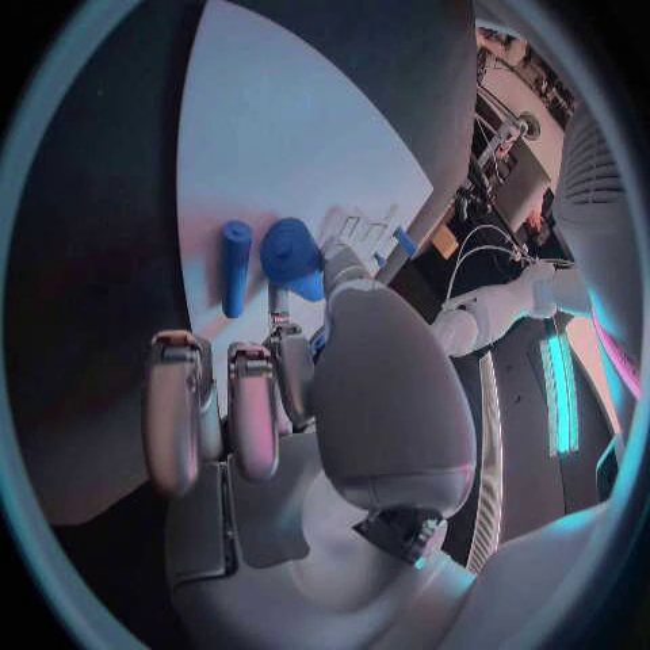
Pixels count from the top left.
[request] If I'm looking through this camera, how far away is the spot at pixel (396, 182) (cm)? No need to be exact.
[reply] About 16 cm
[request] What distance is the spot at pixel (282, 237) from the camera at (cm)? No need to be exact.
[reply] About 11 cm
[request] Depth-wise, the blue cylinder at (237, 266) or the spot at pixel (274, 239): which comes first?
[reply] The blue cylinder at (237, 266)
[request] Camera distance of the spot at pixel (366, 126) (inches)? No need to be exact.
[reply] About 4 in
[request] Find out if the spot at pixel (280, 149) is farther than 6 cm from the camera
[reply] Yes
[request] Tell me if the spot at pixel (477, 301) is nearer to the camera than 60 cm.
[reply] Yes
